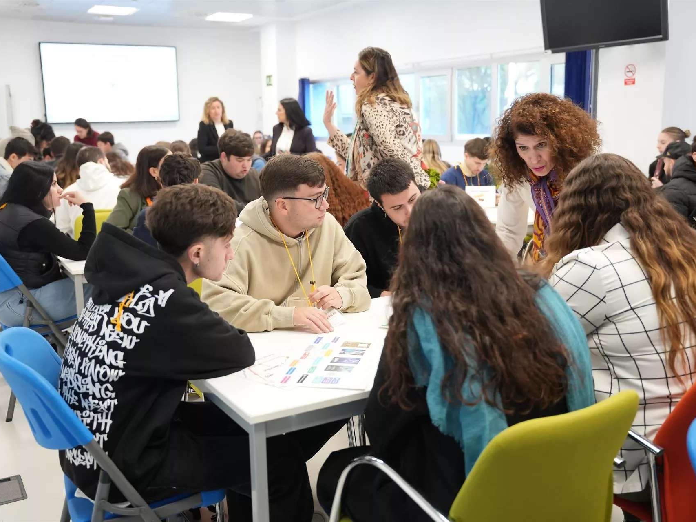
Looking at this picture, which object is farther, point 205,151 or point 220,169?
point 205,151

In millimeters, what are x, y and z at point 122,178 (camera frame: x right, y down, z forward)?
(-1840, -678, 5347)

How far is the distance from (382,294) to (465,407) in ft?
4.41

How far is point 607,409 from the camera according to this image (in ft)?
3.82

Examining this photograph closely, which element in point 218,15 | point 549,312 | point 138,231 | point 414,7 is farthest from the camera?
point 218,15

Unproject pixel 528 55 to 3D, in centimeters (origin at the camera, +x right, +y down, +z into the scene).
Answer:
(211, -240, 765)

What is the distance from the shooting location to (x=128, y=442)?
1.56 meters

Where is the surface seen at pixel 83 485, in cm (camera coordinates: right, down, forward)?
(-65, 55, 162)

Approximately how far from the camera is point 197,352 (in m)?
1.57

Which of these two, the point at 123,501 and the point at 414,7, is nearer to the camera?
the point at 123,501

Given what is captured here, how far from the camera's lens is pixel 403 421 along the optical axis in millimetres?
1309

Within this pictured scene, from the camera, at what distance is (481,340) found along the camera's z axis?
1231 millimetres

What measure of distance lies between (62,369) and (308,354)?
65 cm

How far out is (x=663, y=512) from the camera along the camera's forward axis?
1520 mm

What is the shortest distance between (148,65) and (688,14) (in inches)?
362

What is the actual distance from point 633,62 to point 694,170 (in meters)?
2.26

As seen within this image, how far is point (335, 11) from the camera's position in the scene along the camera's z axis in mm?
10492

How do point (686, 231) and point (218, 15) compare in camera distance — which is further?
point (218, 15)

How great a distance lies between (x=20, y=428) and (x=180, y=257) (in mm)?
1913

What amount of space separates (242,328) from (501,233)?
1.43m

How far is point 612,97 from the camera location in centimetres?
615

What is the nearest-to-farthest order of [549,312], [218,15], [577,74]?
[549,312] < [577,74] < [218,15]

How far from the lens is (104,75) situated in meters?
11.6
